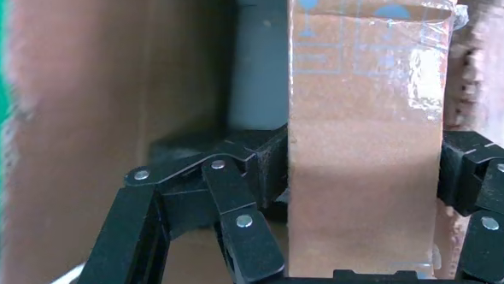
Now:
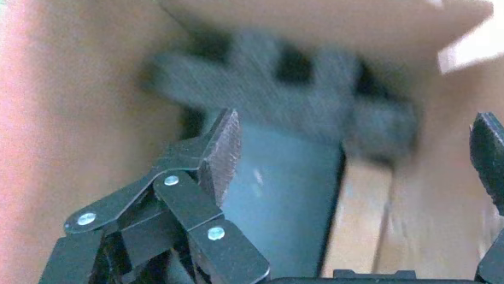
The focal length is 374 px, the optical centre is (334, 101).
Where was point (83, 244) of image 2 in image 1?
on the gripper
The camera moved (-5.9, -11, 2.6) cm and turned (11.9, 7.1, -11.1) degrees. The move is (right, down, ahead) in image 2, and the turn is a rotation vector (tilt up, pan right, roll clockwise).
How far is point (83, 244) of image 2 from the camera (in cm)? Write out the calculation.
In image 1: it moves with the camera, so can't triangulate
Depth ~ 8.3 cm
